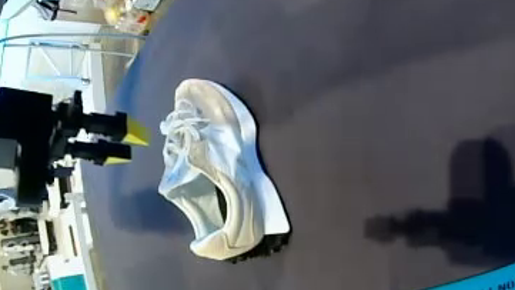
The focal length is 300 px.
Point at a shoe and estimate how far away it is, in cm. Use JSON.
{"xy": [217, 176], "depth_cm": 35.6}
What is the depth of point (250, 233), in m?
0.36
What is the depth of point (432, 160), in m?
0.24
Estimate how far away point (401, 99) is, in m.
0.26
